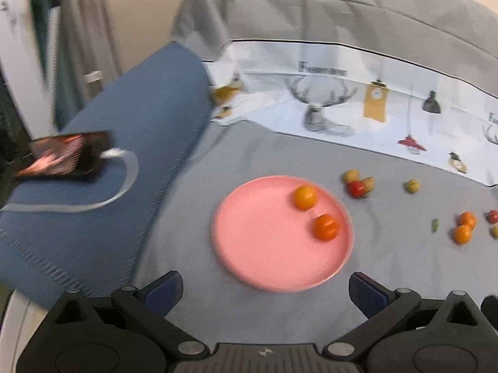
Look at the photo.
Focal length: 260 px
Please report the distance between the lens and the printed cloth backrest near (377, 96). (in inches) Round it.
About 23 in
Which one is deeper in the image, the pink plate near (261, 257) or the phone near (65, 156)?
The pink plate
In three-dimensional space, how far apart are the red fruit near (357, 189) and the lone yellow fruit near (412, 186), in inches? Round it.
About 5 in
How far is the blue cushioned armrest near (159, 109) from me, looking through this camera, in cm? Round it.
About 37 cm
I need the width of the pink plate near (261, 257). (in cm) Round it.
About 21 cm
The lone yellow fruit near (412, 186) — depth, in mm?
About 441 mm
